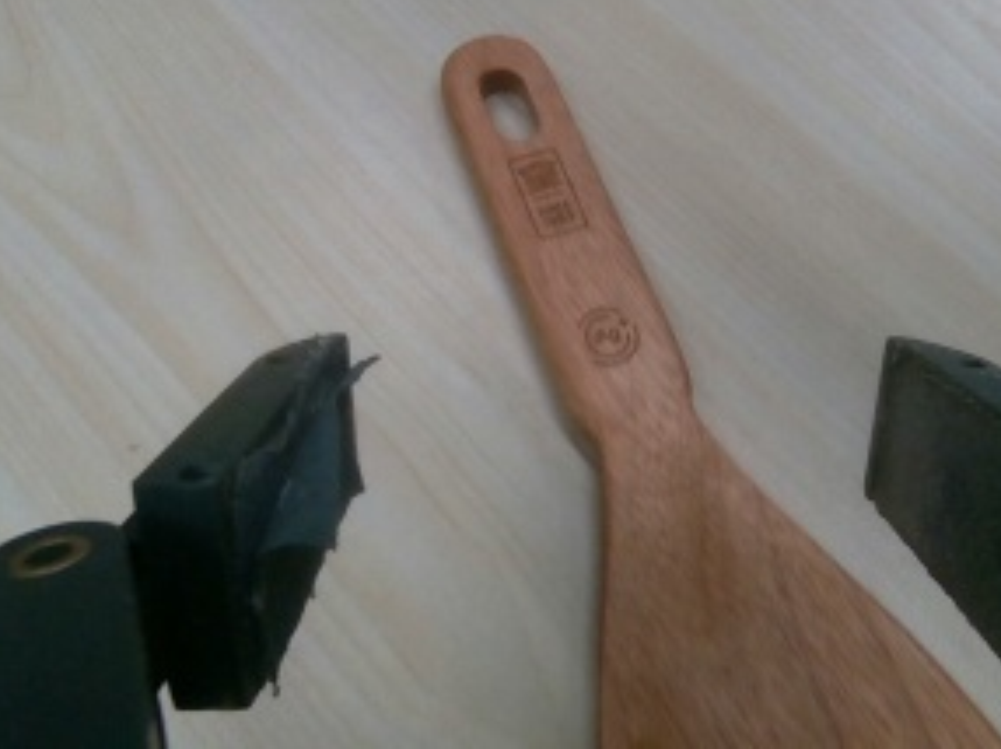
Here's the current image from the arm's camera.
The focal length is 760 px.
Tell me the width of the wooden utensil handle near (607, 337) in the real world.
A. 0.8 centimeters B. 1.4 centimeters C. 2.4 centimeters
C.

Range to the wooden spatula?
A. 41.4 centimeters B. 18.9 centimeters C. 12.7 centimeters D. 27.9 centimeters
C.

